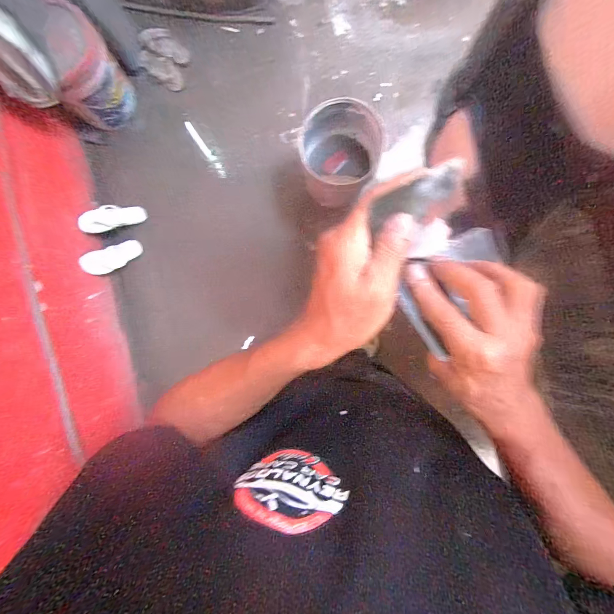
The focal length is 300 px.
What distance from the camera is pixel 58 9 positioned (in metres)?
1.05

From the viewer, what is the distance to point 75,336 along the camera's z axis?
1.06 metres

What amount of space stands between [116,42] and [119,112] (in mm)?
257

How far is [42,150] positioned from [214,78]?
89.1 centimetres

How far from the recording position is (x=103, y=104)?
51.25 inches

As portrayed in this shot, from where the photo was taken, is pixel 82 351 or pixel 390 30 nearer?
pixel 82 351

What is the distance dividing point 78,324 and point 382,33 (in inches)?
71.06

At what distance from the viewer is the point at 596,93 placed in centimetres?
37.2

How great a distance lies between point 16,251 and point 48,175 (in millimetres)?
401

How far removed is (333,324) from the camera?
22.2cm

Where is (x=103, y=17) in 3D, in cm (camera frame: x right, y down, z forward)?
(-81.5, -115.7, 121.9)

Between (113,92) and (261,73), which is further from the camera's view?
(261,73)

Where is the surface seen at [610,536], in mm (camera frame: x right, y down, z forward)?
(271, 205, 272)

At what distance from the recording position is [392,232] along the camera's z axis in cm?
21.8

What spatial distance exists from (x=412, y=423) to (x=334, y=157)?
1152mm

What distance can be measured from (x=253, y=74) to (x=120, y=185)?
0.89m

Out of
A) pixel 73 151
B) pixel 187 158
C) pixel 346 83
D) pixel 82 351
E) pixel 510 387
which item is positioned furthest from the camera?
pixel 187 158

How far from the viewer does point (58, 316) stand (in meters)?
1.00

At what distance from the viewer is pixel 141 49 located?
141.3cm

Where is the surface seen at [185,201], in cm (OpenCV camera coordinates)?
(-74.5, -64.7, 186.3)

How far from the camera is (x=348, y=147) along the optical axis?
1211 millimetres

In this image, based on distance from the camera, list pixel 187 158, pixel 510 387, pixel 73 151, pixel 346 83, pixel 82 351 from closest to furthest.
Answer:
1. pixel 510 387
2. pixel 82 351
3. pixel 73 151
4. pixel 346 83
5. pixel 187 158

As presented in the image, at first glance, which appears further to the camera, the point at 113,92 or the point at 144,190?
the point at 144,190
